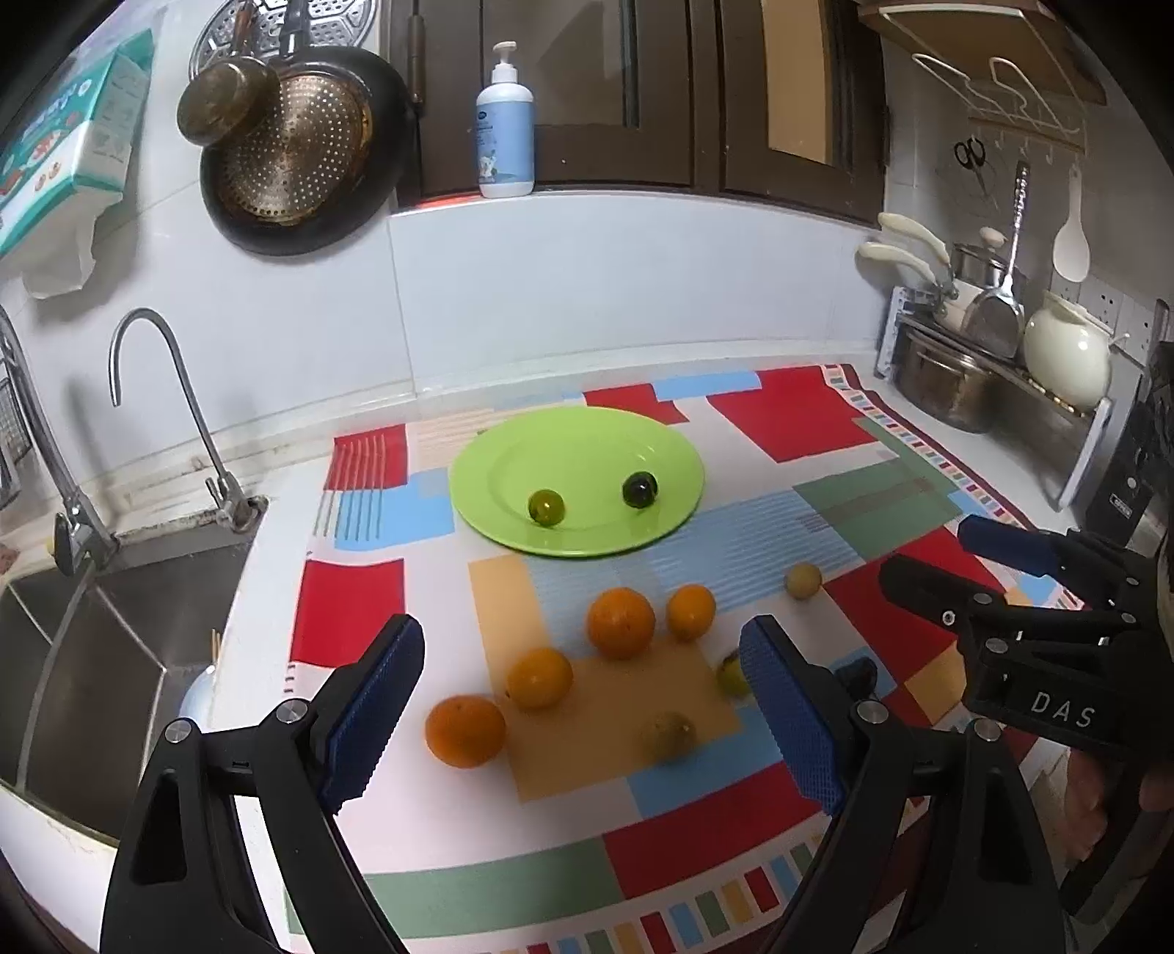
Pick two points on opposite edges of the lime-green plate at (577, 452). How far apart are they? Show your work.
Physical size ≈ 21.5 cm
Opposite edges: (450, 481), (704, 481)
Size in the image = 704 - 450 = 254 px
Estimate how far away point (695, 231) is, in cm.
44.5
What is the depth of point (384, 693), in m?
0.08
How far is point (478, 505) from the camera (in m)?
0.35
